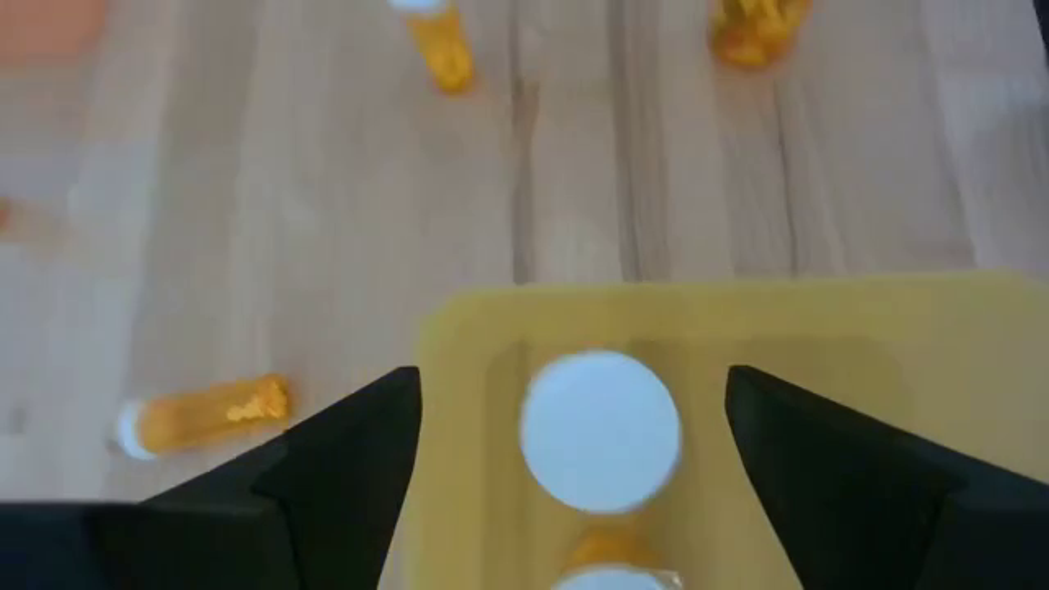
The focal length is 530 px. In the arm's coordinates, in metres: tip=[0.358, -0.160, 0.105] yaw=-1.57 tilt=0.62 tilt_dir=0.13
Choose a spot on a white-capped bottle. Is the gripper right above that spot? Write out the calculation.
White-capped bottle: pixel (602, 430)
Going straight down, the gripper lands at: (579, 406)
Offset right in the picture ≈ 0.007 m
Offset up in the picture ≈ -0.007 m
Picture right, in the arm's axes = (cos(yaw), sin(yaw)) = (cos(-1.57), sin(-1.57)) = (0.001, -1.000)
Picture up, in the arm's axes = (-sin(yaw), cos(yaw)) = (1.000, 0.001)
Move = offset right × picture right + offset up × picture up = 0.007 × (0.001, -1.000) + (-0.007) × (1.000, 0.001) = (-0.007, -0.007) m
Target = tip + move = (0.358, -0.160) + (-0.007, -0.007) = (0.351, -0.167) m
Length of the move = √((-0.007)² + (-0.007)²) = 0.010 m
Lined up (within 0.02 m)? 0.010 < 0.02, so yes
